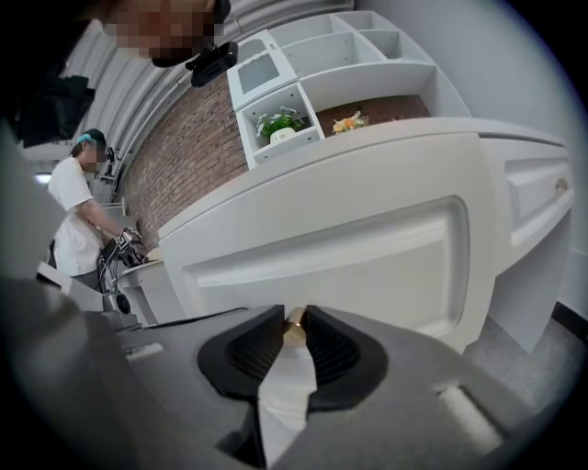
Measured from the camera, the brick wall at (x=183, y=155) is ninety-three centimetres away.
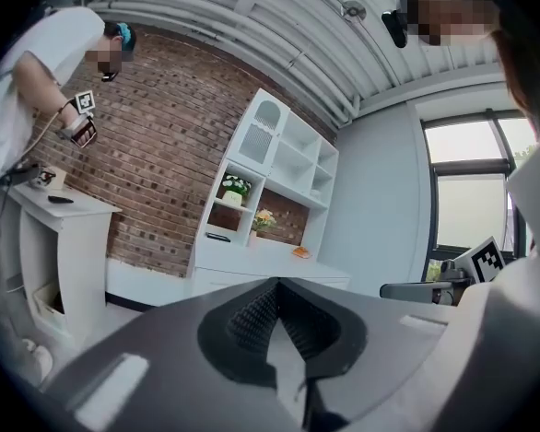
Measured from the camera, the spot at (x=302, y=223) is one hundred fifty-three centimetres away.
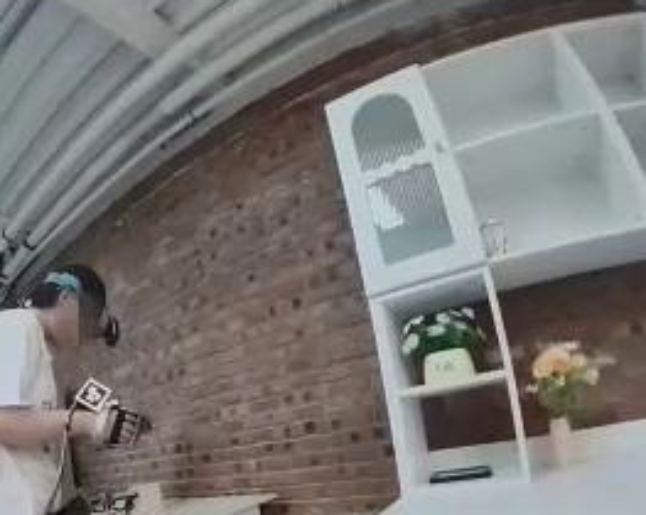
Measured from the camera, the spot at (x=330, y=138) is one hundred sixty-two centimetres away.
